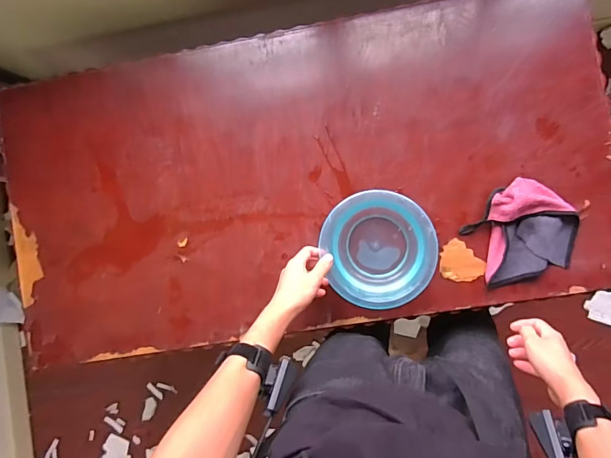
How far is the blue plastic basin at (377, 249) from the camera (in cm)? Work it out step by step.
Edge pixels: (317, 245), (438, 245)
Physical span ≈ 21.7 cm
Apparent span = 438 - 317 = 121 px
Focal length ≈ 410 px
Distance = focal length × physical span / apparent span = 410 × 21.7 / 121 = 73.5 cm
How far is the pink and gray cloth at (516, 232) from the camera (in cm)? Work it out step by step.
Edge pixels: (485, 271), (579, 220)
Physical span ≈ 19.2 cm
Apparent span = √((579 - 485)² + (271 - 220)²) = 107 px
Distance = focal length × physical span / apparent span = 410 × 19.2 / 107 = 73.6 cm
